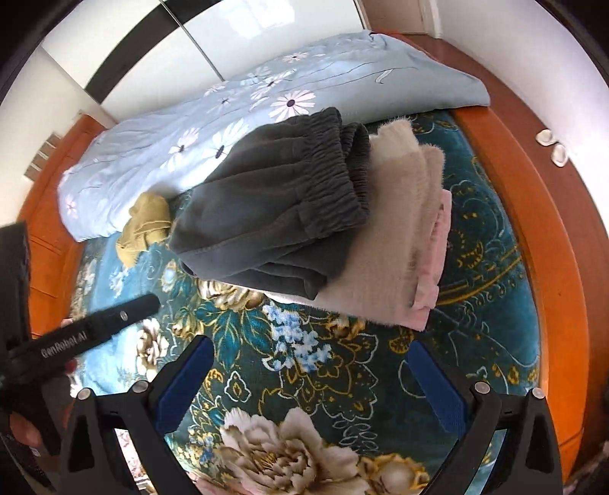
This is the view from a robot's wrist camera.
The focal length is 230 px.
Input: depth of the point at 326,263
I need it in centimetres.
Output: approx. 18.7 centimetres
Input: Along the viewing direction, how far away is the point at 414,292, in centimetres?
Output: approx. 18.7 centimetres
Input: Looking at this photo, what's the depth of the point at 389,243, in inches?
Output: approx. 7.0 inches
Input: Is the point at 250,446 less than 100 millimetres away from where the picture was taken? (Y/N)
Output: N
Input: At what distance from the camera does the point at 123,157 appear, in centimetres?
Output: approx. 81.2 centimetres
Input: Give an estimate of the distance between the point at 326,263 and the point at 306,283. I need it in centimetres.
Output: approx. 2.5 centimetres
